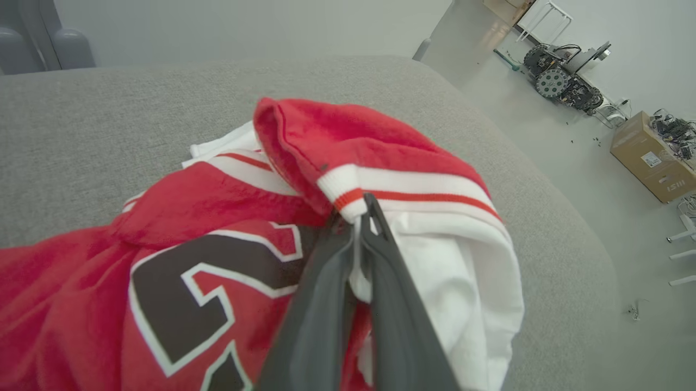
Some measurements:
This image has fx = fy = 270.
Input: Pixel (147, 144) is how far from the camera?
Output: 0.165 meters
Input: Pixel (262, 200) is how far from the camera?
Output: 0.122 meters
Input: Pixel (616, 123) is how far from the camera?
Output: 2.447 meters
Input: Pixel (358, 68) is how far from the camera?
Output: 0.347 meters
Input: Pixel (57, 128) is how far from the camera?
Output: 0.151 meters
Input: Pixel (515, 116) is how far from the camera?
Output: 1.724 meters
